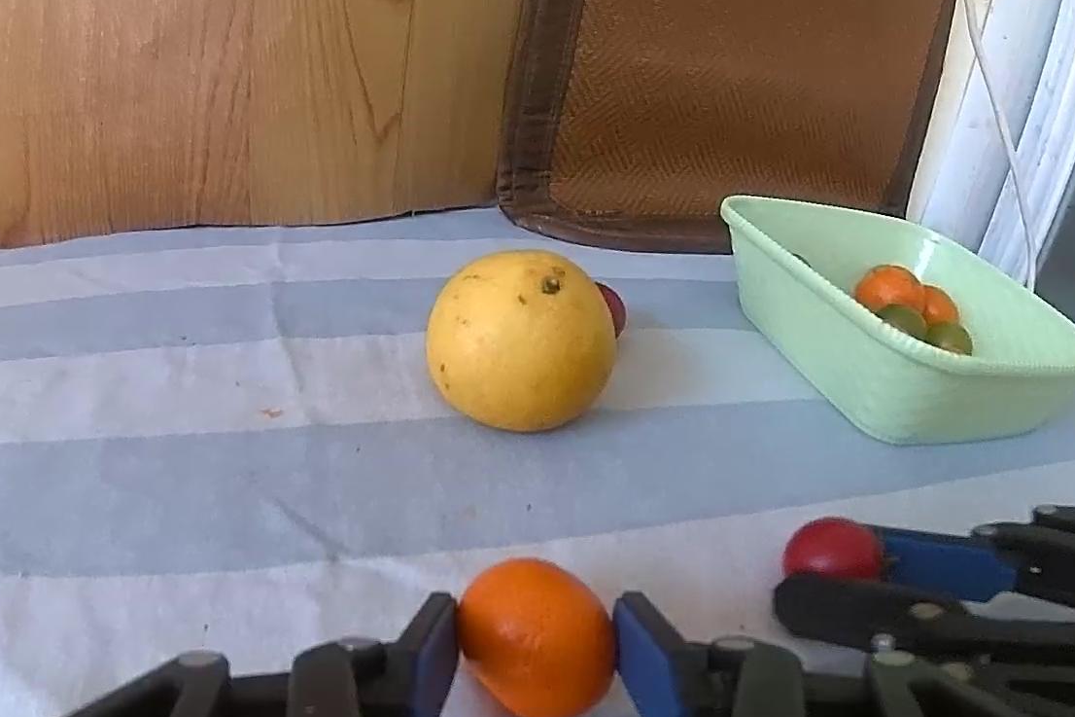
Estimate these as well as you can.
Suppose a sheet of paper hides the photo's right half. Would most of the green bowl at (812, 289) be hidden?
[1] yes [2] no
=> 1
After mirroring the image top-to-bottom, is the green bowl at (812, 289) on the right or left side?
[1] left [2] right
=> 2
